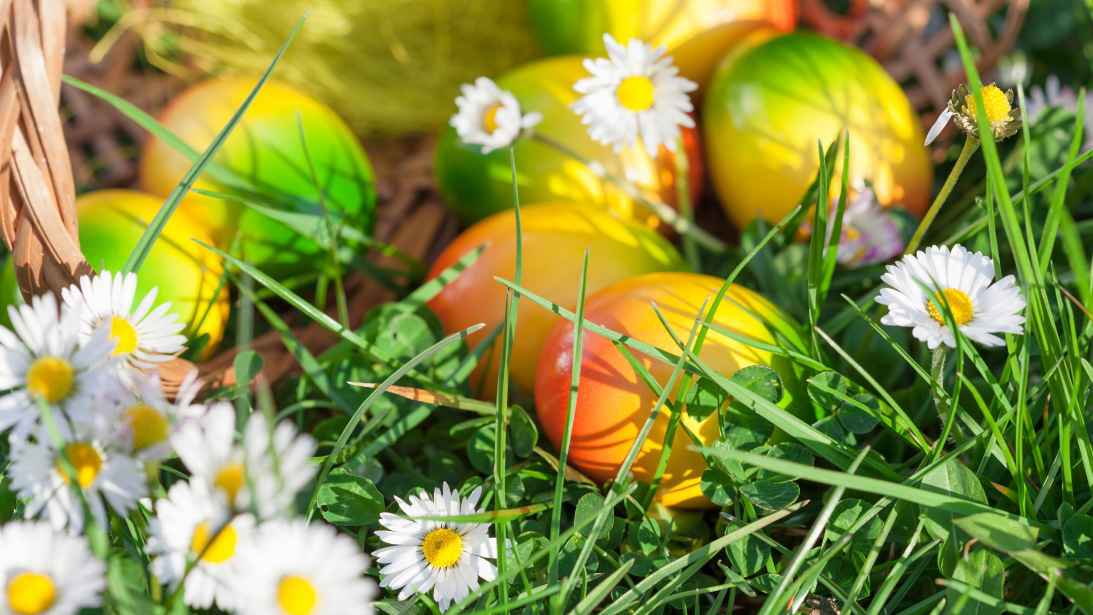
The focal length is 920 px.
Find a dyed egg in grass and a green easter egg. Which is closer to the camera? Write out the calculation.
Dyed egg in grass: at (625, 389), depth ≈ 15.8 cm
Green easter egg: at (264, 168), depth ≈ 21.2 cm
Compare the depths: 15.8 < 21.2
Answer: dyed egg in grass
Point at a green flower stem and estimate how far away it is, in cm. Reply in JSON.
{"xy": [639, 197], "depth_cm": 20.5}
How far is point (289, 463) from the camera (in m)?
0.114
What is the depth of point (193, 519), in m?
0.116
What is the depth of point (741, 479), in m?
0.149
